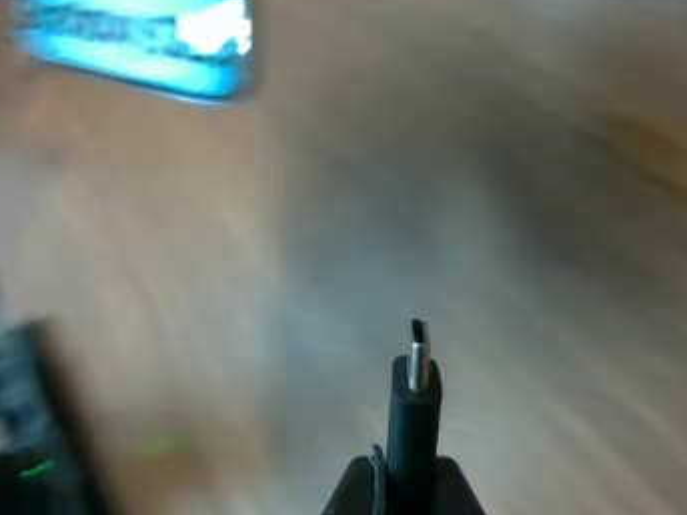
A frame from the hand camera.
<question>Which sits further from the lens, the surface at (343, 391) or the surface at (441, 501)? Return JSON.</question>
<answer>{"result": "surface at (343, 391)"}</answer>
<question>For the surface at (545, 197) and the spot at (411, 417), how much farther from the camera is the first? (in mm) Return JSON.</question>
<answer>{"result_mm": 134}</answer>
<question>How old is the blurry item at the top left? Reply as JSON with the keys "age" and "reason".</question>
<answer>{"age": null, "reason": "The photo can't show how old it is."}</answer>
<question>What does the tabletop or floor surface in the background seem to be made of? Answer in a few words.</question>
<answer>Wood, or something wood-like</answer>
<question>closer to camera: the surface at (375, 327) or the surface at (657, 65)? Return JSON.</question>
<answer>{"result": "surface at (657, 65)"}</answer>
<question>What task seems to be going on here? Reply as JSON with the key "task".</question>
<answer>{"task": "holding a cable by its connector, perhaps to move it or plug it in"}</answer>
